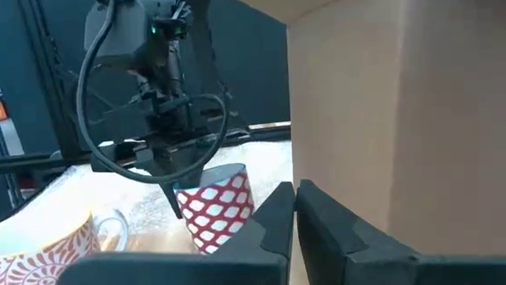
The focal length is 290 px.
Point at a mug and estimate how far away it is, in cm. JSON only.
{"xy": [217, 203], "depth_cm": 32.2}
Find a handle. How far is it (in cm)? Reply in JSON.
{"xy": [122, 243], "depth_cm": 38.2}
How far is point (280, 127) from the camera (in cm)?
82.9
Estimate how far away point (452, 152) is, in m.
0.142
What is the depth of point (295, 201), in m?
0.093
